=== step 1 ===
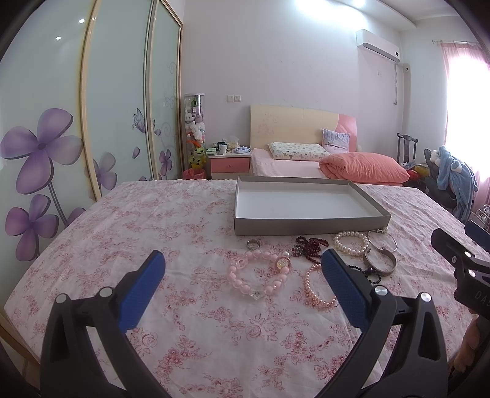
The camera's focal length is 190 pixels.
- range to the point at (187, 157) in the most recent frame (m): 2.2
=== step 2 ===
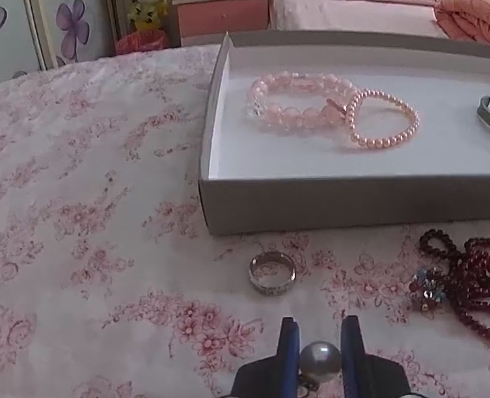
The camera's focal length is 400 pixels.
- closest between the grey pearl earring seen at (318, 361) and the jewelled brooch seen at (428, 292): grey pearl earring
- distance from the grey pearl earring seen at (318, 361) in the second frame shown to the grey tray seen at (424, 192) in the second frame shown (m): 0.1
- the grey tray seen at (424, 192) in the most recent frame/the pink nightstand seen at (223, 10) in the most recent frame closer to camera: grey tray
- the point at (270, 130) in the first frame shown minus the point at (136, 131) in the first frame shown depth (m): 1.0
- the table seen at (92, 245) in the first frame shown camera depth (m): 0.3
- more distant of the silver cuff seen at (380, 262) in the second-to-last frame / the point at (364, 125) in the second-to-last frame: point at (364, 125) in the second-to-last frame
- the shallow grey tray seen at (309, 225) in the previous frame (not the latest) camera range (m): 0.3
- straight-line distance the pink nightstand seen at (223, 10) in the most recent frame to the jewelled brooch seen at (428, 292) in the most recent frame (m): 1.9
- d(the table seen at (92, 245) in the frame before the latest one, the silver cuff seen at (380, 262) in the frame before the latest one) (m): 0.5
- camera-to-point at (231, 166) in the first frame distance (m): 2.1
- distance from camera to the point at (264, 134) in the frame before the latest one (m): 2.2
